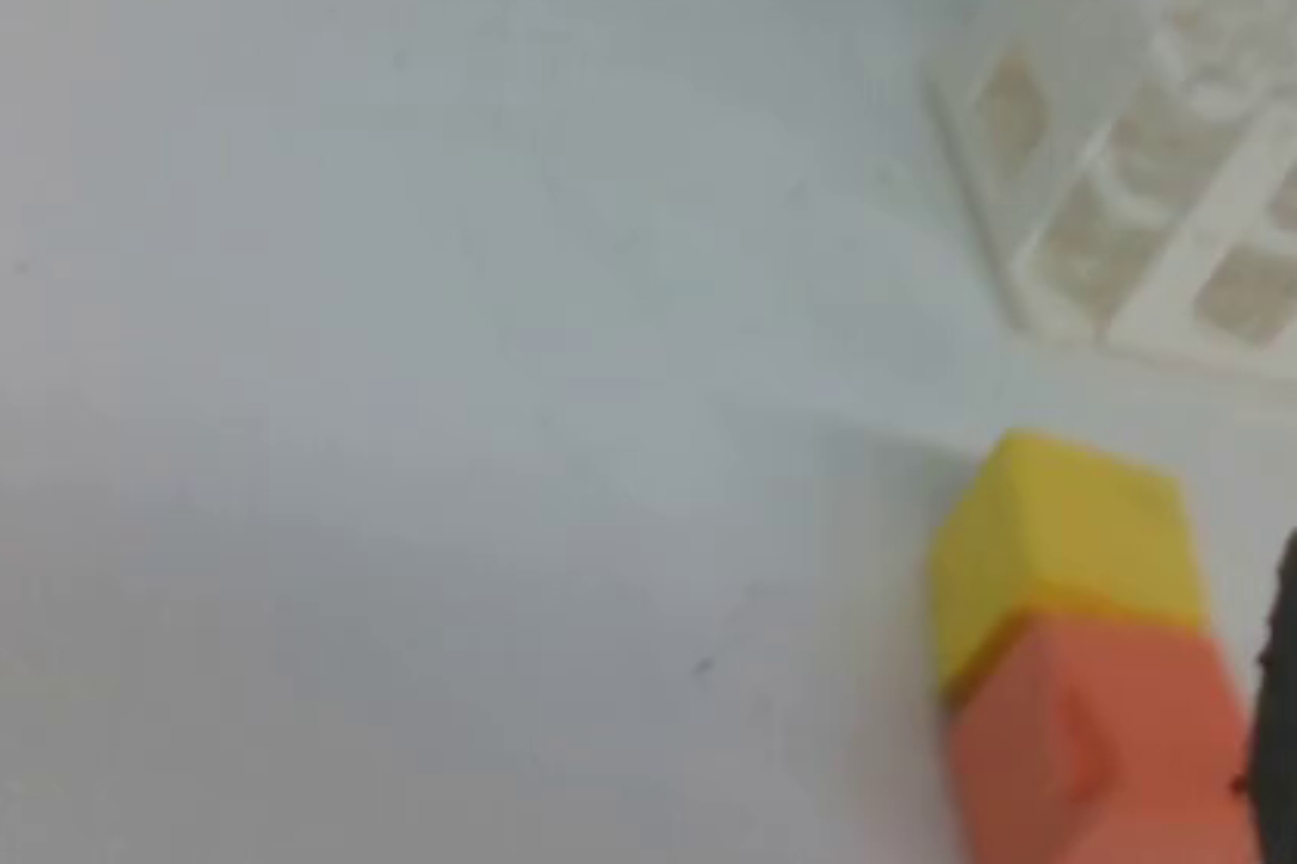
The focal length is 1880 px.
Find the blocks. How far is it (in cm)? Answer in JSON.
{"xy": [1075, 673], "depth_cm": 30.1}
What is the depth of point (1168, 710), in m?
0.300
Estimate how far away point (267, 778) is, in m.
0.277
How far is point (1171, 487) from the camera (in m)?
0.354
